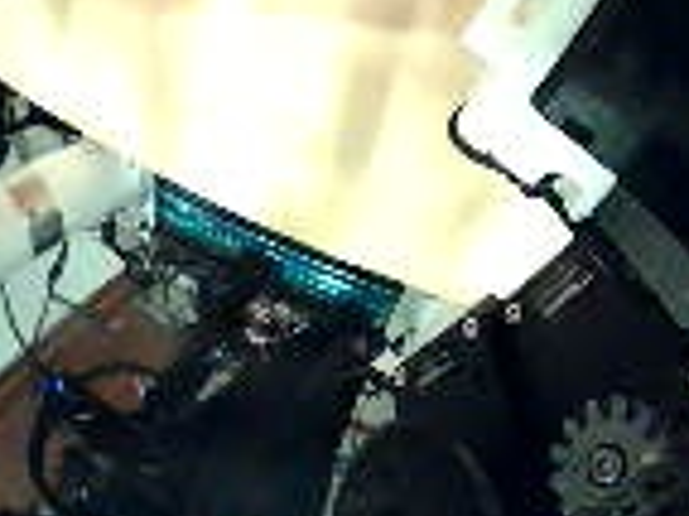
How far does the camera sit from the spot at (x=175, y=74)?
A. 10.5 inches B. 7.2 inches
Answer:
A
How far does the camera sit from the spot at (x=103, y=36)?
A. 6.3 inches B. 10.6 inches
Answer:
B
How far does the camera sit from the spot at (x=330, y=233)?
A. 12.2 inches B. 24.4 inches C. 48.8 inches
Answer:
A
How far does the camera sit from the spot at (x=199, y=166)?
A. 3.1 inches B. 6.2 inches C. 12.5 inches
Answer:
C
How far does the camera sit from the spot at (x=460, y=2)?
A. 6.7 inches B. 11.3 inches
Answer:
A
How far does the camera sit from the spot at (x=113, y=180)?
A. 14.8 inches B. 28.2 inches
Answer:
A
